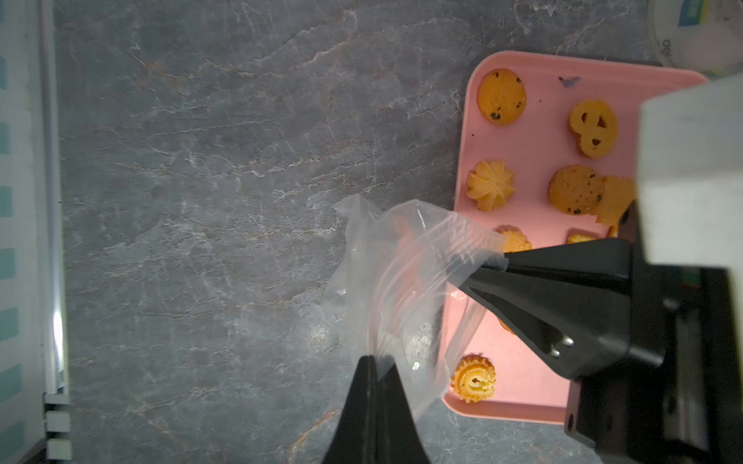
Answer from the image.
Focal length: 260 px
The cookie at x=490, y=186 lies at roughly 22.9cm from the camera.
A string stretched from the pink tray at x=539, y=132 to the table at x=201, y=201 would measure 31.5cm.
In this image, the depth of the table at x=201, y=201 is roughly 24.1cm.
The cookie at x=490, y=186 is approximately 4.0cm in width.
